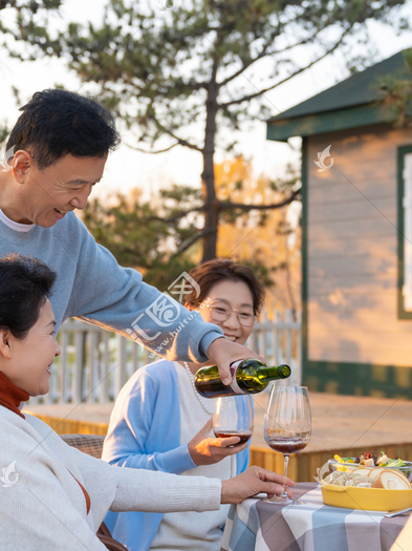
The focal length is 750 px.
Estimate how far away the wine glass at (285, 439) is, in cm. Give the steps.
Opposite edges: (287, 385), (287, 503)
Physical span ~ 33.0 cm
Apparent span = 503 - 385 = 118 px
Depth = focal length * physical span / apparent span = 750 * 33.0 / 118 = 209.7 cm
